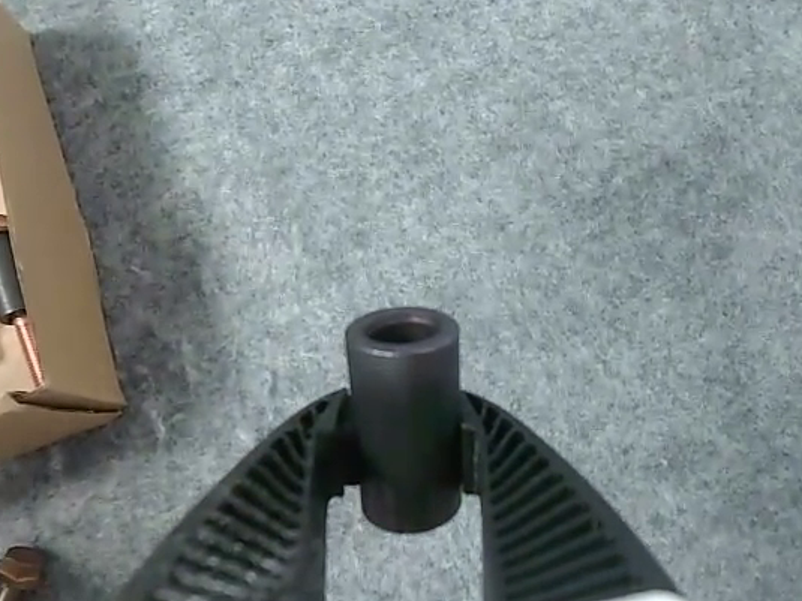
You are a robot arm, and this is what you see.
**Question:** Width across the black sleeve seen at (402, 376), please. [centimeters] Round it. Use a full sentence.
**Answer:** The black sleeve seen at (402, 376) measures 2cm across.

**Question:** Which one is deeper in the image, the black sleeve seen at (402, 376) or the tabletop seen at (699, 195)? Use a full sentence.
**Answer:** Between the tabletop seen at (699, 195) and the black sleeve seen at (402, 376), the greater distance from the camera belongs to the tabletop.

